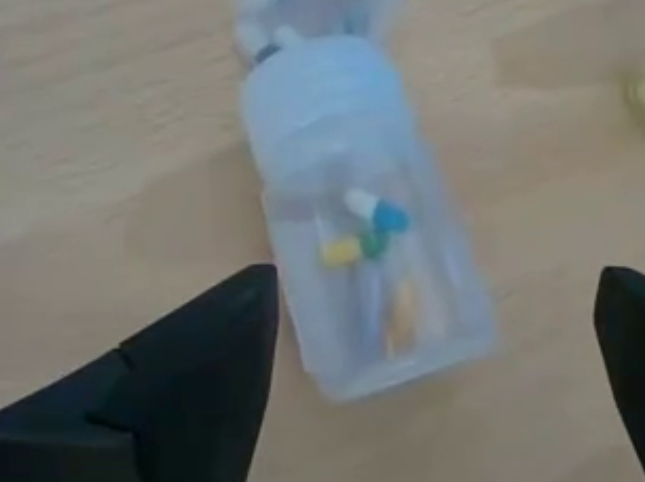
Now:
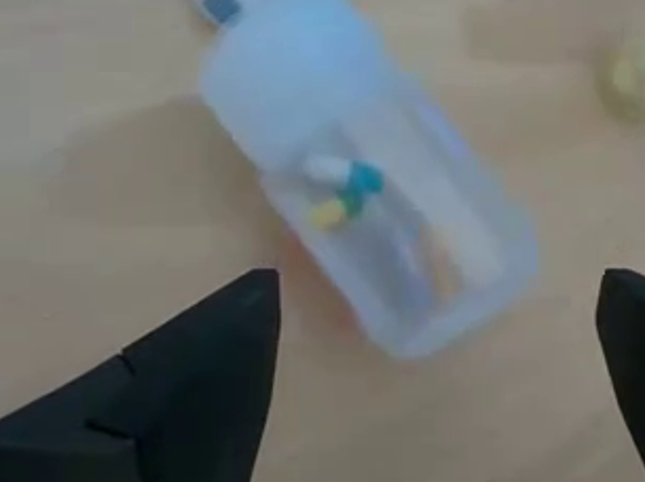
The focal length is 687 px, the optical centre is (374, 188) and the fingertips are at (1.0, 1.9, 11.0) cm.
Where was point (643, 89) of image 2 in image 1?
out of view
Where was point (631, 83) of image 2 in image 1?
out of view
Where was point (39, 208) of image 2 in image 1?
[119, 254]
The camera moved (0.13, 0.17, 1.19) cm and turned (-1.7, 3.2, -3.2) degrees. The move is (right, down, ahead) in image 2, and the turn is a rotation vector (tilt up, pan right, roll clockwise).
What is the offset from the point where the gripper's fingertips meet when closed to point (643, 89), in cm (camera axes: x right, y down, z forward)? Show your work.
Match in image 1: out of view, so can't triangulate
Estimated depth ≈ 16.1 cm
Right of the camera = (x - centre x) × depth / focal length = (643 - 374) × 16.1 / 687 = 6.3 cm
Down from the camera = (y - centre y) × depth / focal length = (89 - 188) × 16.1 / 687 = -2.3 cm
Offset = (right, down, depth) - fingertips = (6.3, -2.3, 16.1) - (1.0, 1.9, 11.0) = (5.3, -4.2, 5.1) cm
Between the fingers? no
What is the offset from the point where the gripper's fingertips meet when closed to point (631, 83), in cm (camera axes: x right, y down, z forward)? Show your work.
Match in image 1: out of view, so can't triangulate
Estimated depth ≈ 16.3 cm
Right of the camera = (x - centre x) × depth / focal length = (631 - 374) × 16.3 / 687 = 6.1 cm
Down from the camera = (y - centre y) × depth / focal length = (83 - 188) × 16.3 / 687 = -2.5 cm
Offset = (right, down, depth) - fingertips = (6.1, -2.5, 16.3) - (1.0, 1.9, 11.0) = (5.1, -4.4, 5.3) cm
Between the fingers? no
